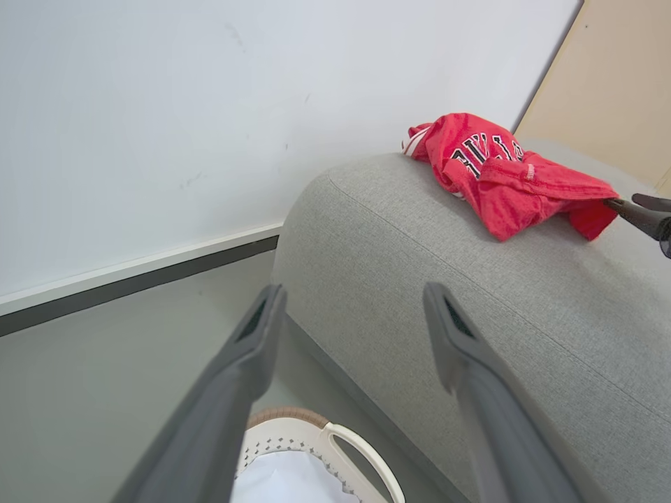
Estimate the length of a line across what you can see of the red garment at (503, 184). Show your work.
True span ~ 29.2 cm
Edges: (409, 135), (598, 235)
Span in the image = sqrt((598 - 409)**2 + (235 - 135)**2) = 214 px
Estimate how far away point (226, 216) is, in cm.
69.4
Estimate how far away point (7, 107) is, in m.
0.363
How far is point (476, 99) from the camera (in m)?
1.170
